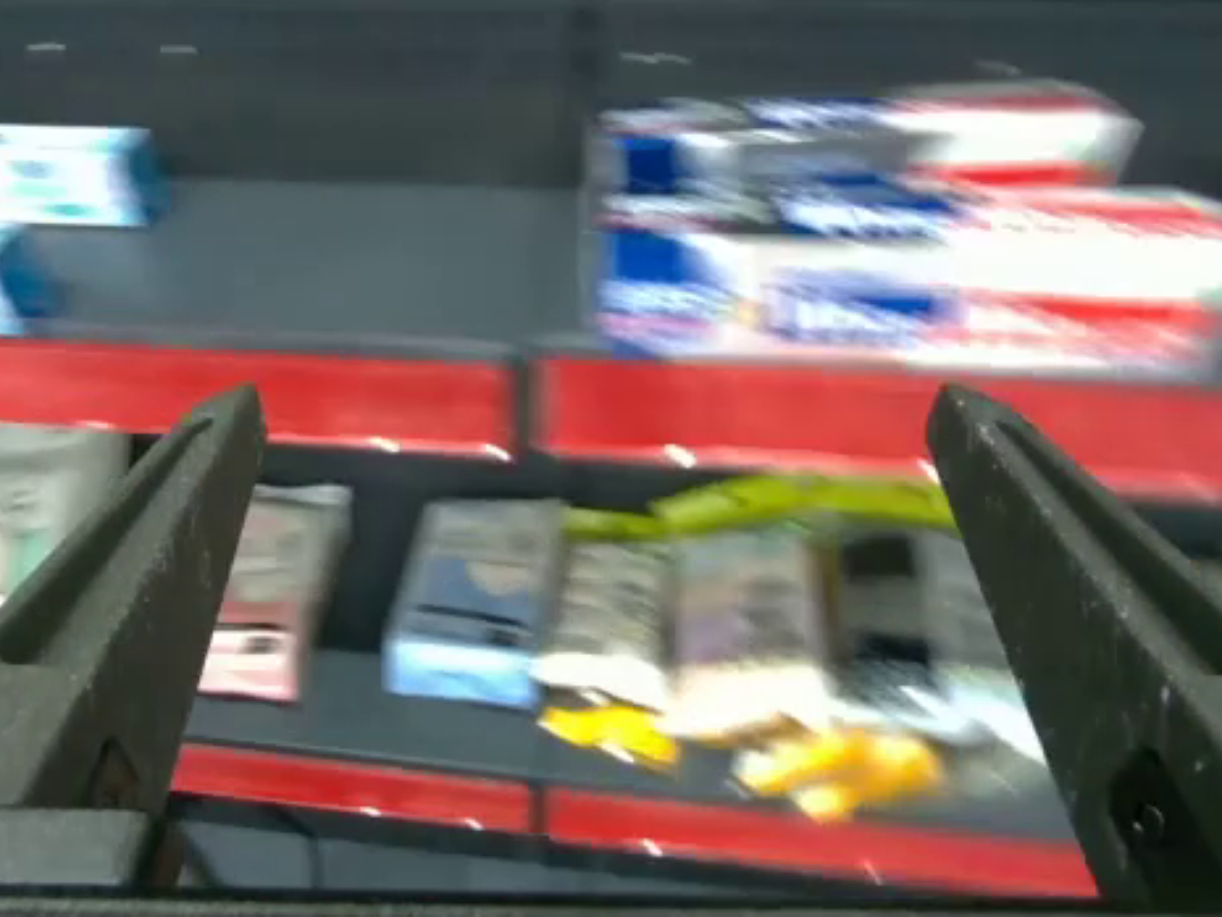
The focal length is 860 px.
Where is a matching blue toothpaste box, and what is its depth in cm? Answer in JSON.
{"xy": [479, 589], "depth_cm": 70.9}
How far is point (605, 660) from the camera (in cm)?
66.4
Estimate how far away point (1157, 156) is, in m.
0.458
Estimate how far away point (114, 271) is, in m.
0.415
